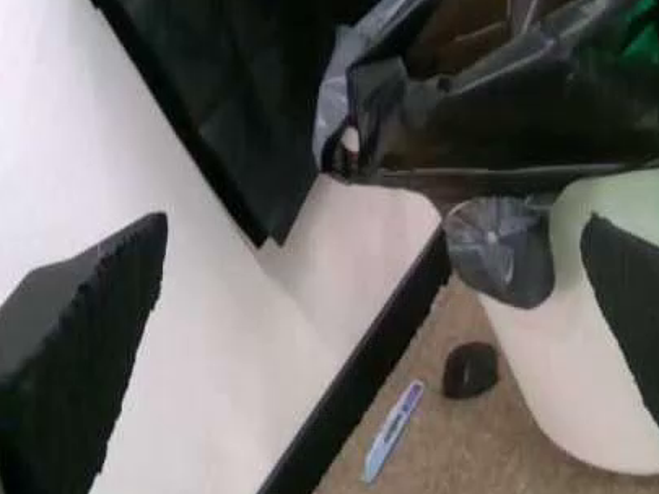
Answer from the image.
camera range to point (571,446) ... 42.3 centimetres
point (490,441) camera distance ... 50.2 centimetres
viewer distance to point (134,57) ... 46.8 centimetres
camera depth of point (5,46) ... 42.1 centimetres
